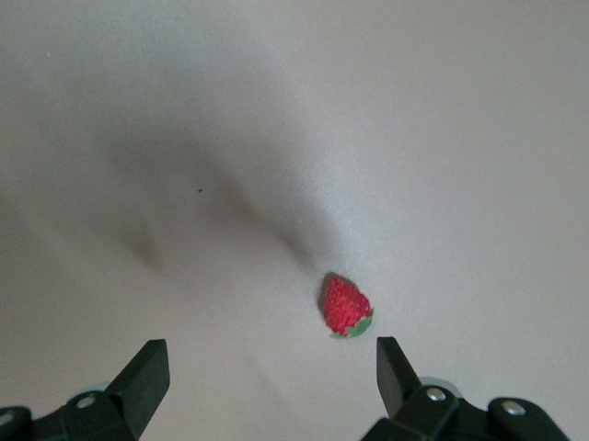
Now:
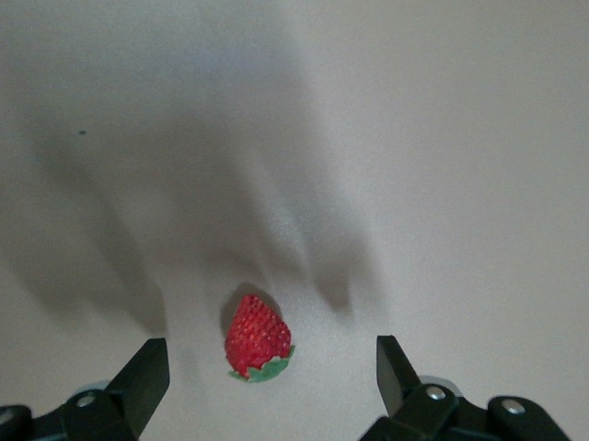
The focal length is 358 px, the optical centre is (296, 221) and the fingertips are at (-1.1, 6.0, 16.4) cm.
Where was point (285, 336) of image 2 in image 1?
[365, 302]
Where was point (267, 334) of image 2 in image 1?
[353, 303]
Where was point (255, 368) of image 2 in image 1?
[350, 327]
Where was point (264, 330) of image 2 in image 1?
[350, 300]
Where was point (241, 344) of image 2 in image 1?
[337, 312]
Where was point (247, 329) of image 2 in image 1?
[338, 302]
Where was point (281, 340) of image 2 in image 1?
[363, 306]
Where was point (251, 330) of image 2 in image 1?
[341, 302]
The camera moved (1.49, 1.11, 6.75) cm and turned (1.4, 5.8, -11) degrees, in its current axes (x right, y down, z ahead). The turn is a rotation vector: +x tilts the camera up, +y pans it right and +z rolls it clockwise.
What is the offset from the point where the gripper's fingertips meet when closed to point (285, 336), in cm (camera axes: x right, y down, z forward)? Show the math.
Match in image 1: (365, 302)
Lens distortion: small
Corrected for the turn = (365, 302) rotated by (-1.4, -5.8, 11) degrees = (311, 318)
Shift in x = 311 − 285 = 26 px
Pixels from centre = 311 − 296 = 15 px
Depth = (focal length × move right − pixels from centre × move ahead) ÷ shift = (358 × 1.49 − 15 × 6.75) ÷ 26 = (533.42 − 101.25) ÷ 26 = 432.17 ÷ 26 = 16.6 cm
Right of the camera = (x − centre x) × depth ÷ focal length = (285 − 296) × 16.6 ÷ 358 = -0.5 cm
Down from the camera = (y − centre y) × depth ÷ focal length = (336 − 221) × 16.6 ÷ 358 = 5.3 cm
Offset = (right, down, depth) − fingertips = (-0.5, 5.3, 16.6) − (-1.1, 6.0, 16.4) = (0.6, -0.7, 0.2) cm
Would the fingertips close on that exact spot? yes
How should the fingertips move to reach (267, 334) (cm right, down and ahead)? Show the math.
Match in image 1: (353, 303)
Lens distortion: small
Corrected for the turn = (353, 303) rotated by (-1.4, -5.8, 11) degrees = (299, 317)
Shift in x = 299 − 267 = 32 px
Pixels from centre = 299 − 296 = 3 px
Depth = (focal length × move right − pixels from centre × move ahead) ÷ shift = (358 × 1.49 − 3 × 6.75) ÷ 32 = (533.42 − 20.25) ÷ 32 = 513.17 ÷ 32 = 16.0 cm
Right of the camera = (x − centre x) × depth ÷ focal length = (267 − 296) × 16.0 ÷ 358 = -1.3 cm
Down from the camera = (y − centre y) × depth ÷ focal length = (334 − 221) × 16.0 ÷ 358 = 5.1 cm
Offset = (right, down, depth) − fingertips = (-1.3, 5.1, 16.0) − (-1.1, 6.0, 16.4) = (-0.2, -0.9, -0.4) cm
Would the fingertips close on that exact spot? yes
